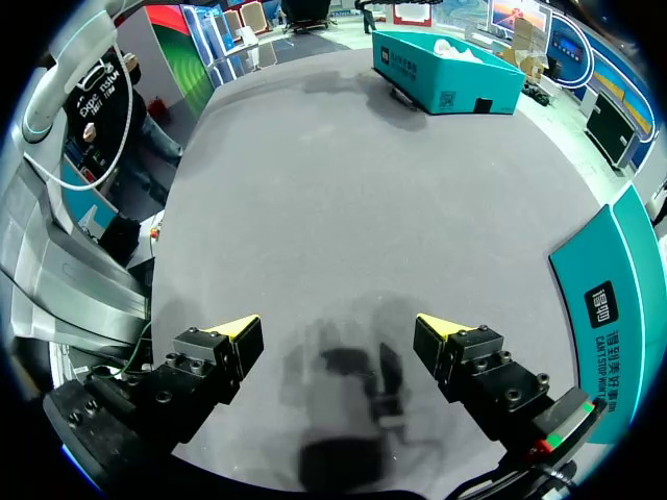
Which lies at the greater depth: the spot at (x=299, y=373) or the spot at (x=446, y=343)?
the spot at (x=299, y=373)

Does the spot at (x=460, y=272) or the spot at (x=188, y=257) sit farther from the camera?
the spot at (x=188, y=257)

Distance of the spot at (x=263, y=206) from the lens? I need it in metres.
0.322 m

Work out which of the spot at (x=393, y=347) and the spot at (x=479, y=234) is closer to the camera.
the spot at (x=393, y=347)

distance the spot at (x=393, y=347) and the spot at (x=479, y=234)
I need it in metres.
0.187 m

